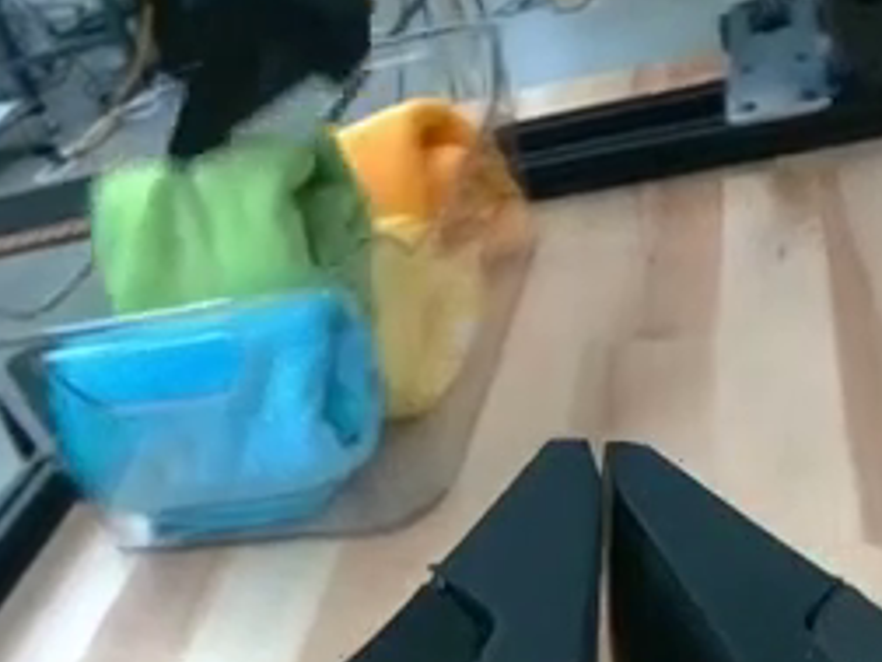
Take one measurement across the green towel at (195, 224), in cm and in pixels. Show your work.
Physical size ≈ 10.0 cm
Opposite edges: (92, 226), (369, 222)
Size in the image = √((369 - 92)² + (226 - 222)²) = 277 px
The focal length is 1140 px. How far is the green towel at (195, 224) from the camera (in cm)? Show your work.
Distance from the camera = focal length × physical size / size in the image = 1140 × 10.0 / 277 = 41.2 cm
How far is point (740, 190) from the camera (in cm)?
55.5
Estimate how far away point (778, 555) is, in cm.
8.0
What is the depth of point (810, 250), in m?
0.49
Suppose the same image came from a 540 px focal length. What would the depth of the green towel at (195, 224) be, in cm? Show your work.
Distance from the camera = focal length × physical size / size in the image = 540 × 10.0 / 277 = 19.5 cm
